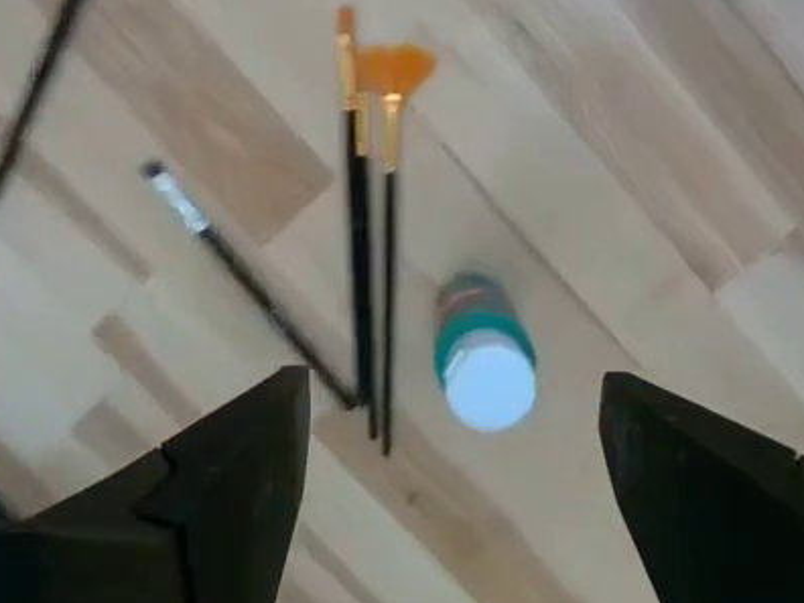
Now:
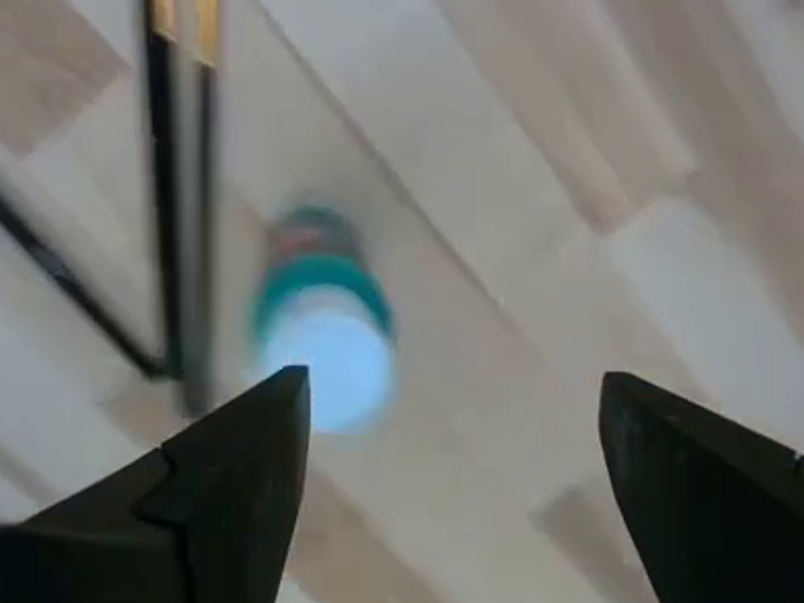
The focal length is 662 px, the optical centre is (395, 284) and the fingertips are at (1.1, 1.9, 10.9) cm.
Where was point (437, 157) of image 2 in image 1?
[567, 228]
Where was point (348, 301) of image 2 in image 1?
[502, 340]
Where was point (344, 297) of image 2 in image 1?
[498, 337]
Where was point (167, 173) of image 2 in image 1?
[363, 251]
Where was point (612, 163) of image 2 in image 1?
[718, 228]
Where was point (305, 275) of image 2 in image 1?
[469, 322]
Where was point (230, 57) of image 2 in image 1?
[407, 164]
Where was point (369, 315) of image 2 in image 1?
[519, 350]
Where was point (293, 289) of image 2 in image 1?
[460, 333]
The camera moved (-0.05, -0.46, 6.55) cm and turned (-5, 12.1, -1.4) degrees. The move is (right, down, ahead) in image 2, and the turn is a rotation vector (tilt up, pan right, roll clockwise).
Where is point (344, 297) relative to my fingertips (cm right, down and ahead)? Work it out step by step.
In image 1: (498, 337)
Lens distortion: small
Without the rotation = (498, 337) rotated by (5, -12.1, 1.4) degrees = (357, 279)
Parallax in y = 279 - 297 = -18 px
Pixels from centre = 279 - 284 = -5 px
Depth = (focal length * move down - pixels from centre * move ahead) / parallax = (662 * (-0.46) - (-5) * 6.55) / (-18) = (-304.52 - (-32.75)) / (-18) = -271.77 / (-18) = 15.1 cm
Right of the camera = (x - centre x) * depth / focal length = (344 - 395) * 15.1 / 662 = -1.2 cm
Down from the camera = (y - centre y) * depth / focal length = (297 - 284) * 15.1 / 662 = 0.3 cm
From the fingertips = (right, down, depth) - fingertips = (-1.2, 0.3, 15.1) - (1.1, 1.9, 10.9) = (-2.3, -1.6, 4.2) cm
Is that point where the fingertips would close? no
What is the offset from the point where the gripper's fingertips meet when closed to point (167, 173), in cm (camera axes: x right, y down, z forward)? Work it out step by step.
In image 1: (363, 251)
Lens distortion: small
Without the rotation = (363, 251) rotated by (5, -12.1, 1.4) degrees = (220, 188)
Parallax in x = 220 - 167 = 53 px
Pixels from centre = 220 - 395 = -175 px
Depth = (focal length * move right - pixels from centre * move ahead) / parallax = (662 * (-0.05) - (-175) * 6.55) / 53 = (-33.1 - (-1146.25)) / 53 = 1113.15 / 53 = 21.0 cm
Right of the camera = (x - centre x) * depth / focal length = (167 - 395) * 21.0 / 662 = -7.2 cm
Down from the camera = (y - centre y) * depth / focal length = (173 - 284) * 21.0 / 662 = -3.5 cm
From the fingertips = (right, down, depth) - fingertips = (-7.2, -3.5, 21.0) - (1.1, 1.9, 10.9) = (-8.3, -5.4, 10.1) cm
Is that point where the fingertips would close? no
